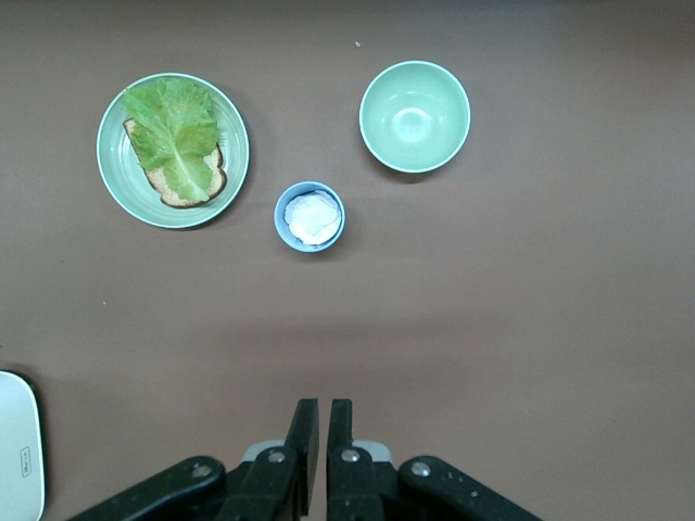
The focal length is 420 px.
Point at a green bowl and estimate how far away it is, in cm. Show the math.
Pixel: (416, 107)
Endpoints: (414, 61), (414, 172)
Apparent size = 172 − 61 = 111 px
Actual size ≈ 13.2 cm
Distance from the camera = focal length × actual size ÷ apparent size = 420 × 13.2 ÷ 111 = 49.9 cm
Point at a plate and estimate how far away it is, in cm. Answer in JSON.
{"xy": [124, 178], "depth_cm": 55.6}
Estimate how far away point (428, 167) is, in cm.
52.3
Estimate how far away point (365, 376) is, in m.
0.588
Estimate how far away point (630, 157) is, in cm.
56.5
